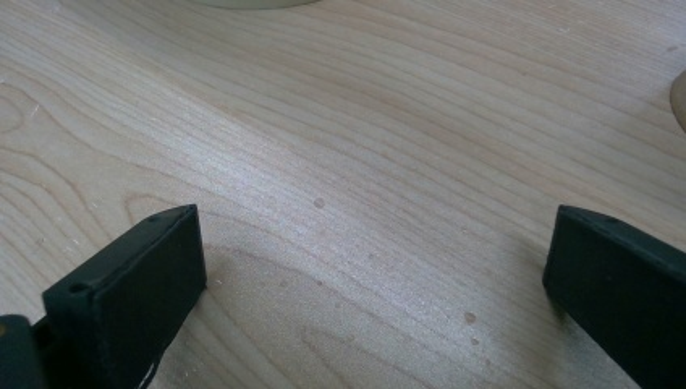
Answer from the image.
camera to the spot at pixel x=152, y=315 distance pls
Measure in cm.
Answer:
Approximately 6.6 centimeters.
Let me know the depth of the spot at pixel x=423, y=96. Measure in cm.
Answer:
That's 12.6 centimeters.
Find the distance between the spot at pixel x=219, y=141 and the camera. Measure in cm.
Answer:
11.8 centimeters.
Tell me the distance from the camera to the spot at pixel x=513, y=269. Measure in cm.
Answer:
Its depth is about 9.8 centimeters.
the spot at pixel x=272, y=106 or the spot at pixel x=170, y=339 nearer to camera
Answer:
Should be the spot at pixel x=170, y=339.
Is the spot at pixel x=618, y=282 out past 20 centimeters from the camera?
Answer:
Nope.
